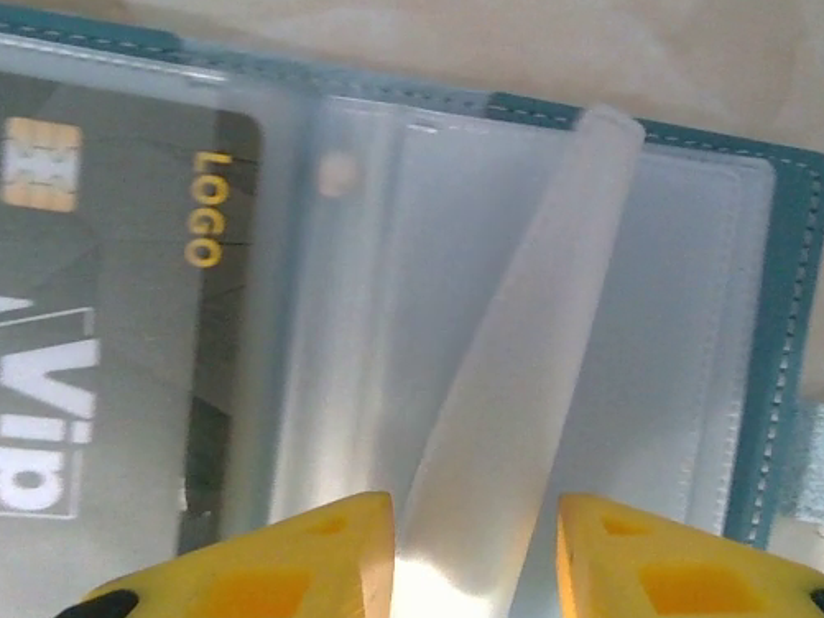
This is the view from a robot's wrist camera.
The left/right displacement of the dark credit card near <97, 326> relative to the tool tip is 50 mm left.
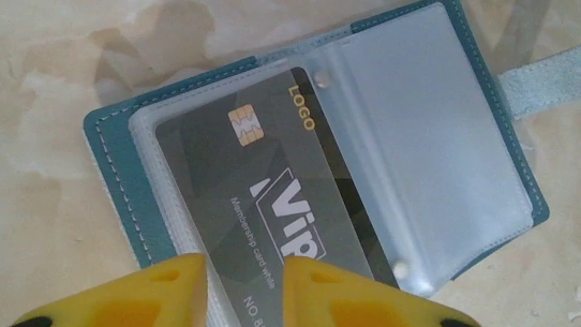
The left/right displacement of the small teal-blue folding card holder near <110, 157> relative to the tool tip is 37 mm left.
